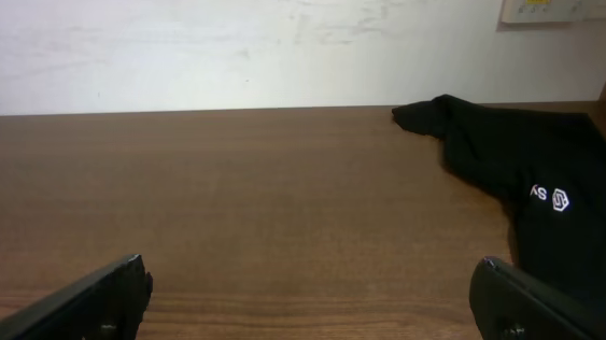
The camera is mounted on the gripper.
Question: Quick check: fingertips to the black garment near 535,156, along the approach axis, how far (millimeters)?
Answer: 310 millimeters.

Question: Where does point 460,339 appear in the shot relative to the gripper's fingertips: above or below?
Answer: Below.

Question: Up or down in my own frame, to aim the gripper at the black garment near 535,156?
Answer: Down.

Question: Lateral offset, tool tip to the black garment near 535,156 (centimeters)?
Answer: Right by 27.4 centimeters.

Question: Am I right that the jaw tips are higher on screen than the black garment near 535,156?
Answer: No.

